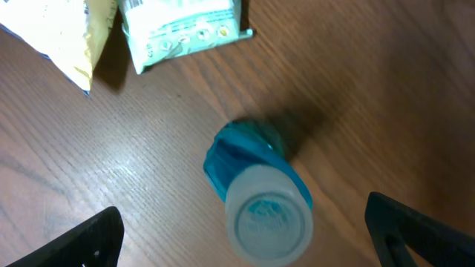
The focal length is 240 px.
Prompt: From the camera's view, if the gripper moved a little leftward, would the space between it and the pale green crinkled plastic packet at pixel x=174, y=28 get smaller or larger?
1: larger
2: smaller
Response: 2: smaller

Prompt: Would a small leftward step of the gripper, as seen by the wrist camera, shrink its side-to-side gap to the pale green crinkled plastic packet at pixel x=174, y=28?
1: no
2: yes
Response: 2: yes

